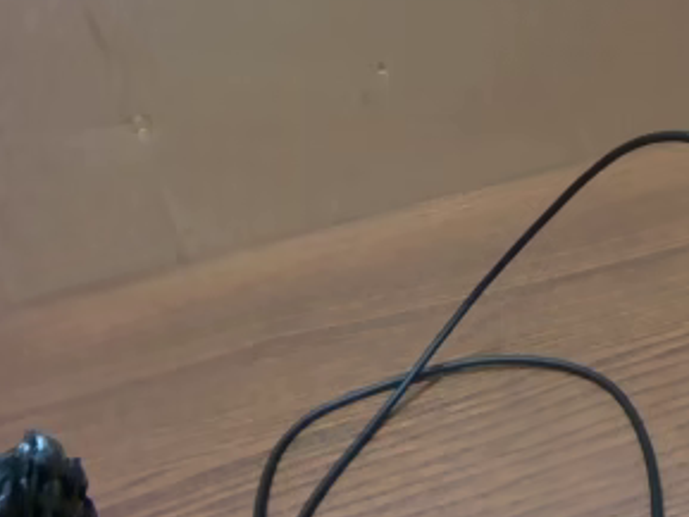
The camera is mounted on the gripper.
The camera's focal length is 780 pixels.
Query: Please tell me the depth of pixel (344, 220) as seen from the camera.
Options: 95.6 cm | 43.6 cm | 64.6 cm | 141.6 cm
Result: 64.6 cm
Query: I need to know which is nearer the camera, pixel (449, 465) or pixel (613, 53).
Options: pixel (613, 53) | pixel (449, 465)
Result: pixel (449, 465)
Query: What's farther from the viewpoint: pixel (559, 277) or pixel (609, 136)?
Options: pixel (609, 136) | pixel (559, 277)
Result: pixel (609, 136)
Query: Guess how far pixel (573, 210) is from the lens.
Options: 108.1 cm | 54.2 cm
Result: 54.2 cm
Query: Depth to pixel (425, 515), please.
Options: 24.2 cm | 34.5 cm
Result: 34.5 cm
